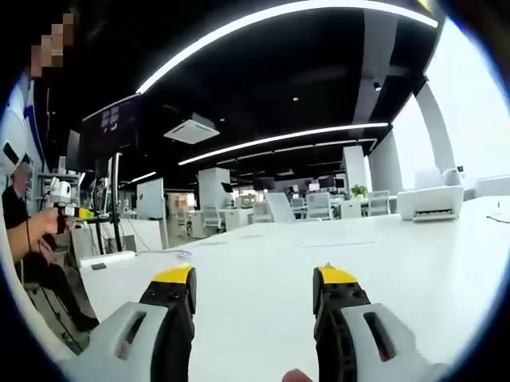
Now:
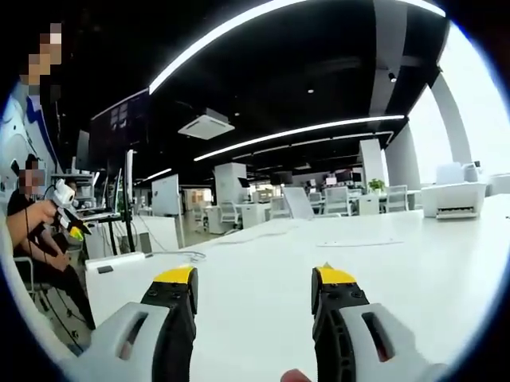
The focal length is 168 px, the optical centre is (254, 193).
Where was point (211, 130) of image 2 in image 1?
[197, 134]
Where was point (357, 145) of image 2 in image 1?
[340, 151]
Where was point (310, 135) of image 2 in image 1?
[293, 142]
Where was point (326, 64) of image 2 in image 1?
[312, 72]
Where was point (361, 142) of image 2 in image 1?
[344, 148]
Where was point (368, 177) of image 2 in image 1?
[351, 183]
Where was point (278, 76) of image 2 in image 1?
[264, 84]
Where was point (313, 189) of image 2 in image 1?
[296, 195]
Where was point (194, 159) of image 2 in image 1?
[179, 163]
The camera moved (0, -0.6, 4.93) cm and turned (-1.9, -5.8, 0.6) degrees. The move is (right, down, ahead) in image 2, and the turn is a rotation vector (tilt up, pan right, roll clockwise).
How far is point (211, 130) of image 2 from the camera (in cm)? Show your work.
Same point in image 1: (197, 134)
Lens distortion: too large to triangulate
Depth ~ 332.4 cm
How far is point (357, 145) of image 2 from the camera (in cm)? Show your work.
Same point in image 1: (340, 151)
Lens distortion: too large to triangulate
Depth ~ 459.2 cm
